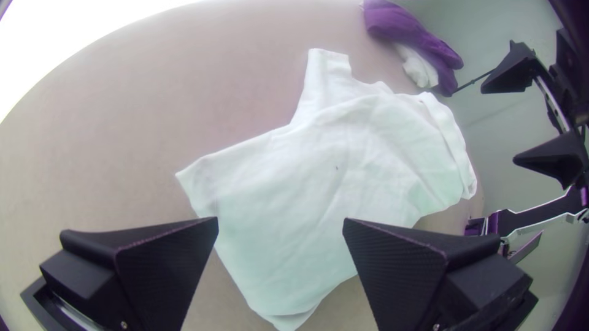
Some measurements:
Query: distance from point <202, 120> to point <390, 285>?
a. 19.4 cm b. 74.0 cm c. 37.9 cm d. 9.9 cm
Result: a
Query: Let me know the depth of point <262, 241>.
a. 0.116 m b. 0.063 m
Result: a
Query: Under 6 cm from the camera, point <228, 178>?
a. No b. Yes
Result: a
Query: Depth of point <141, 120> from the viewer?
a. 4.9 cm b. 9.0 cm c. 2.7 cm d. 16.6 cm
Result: d
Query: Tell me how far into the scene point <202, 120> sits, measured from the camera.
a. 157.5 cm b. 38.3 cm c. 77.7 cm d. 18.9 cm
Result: d
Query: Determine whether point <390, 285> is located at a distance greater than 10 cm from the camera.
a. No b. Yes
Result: a
